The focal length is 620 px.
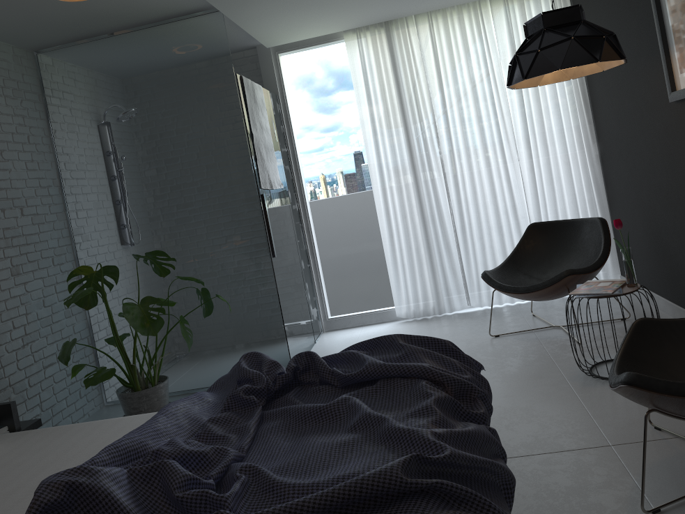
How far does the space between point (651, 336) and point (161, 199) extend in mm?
3123

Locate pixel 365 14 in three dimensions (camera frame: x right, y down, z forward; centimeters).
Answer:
(18, -185, 456)

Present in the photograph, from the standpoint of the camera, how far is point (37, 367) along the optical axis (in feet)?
12.6

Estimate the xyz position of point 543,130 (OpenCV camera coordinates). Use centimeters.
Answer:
(161, -101, 488)

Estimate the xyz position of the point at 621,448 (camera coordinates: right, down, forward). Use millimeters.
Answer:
(1102, 749, 2499)

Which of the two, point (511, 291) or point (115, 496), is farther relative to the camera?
point (511, 291)

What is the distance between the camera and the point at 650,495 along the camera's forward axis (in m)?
2.15

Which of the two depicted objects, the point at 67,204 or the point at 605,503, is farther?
the point at 67,204

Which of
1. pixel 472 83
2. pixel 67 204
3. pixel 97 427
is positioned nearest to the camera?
pixel 97 427

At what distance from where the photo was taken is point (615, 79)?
13.6 ft

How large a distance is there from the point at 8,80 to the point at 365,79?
262 cm

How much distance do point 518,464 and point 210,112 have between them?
2.88 m

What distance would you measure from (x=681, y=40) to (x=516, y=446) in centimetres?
215

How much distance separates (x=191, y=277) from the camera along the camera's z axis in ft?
13.2

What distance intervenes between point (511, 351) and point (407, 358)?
2.02 metres

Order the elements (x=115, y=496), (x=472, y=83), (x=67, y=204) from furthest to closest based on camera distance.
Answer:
(x=472, y=83), (x=67, y=204), (x=115, y=496)

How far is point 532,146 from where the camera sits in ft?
16.3

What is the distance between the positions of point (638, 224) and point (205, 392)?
10.9 feet

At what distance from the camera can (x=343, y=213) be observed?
5.35m

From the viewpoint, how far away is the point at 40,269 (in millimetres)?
3984

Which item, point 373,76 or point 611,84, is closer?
point 611,84

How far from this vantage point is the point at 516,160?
498cm

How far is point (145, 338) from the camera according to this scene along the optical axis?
440cm
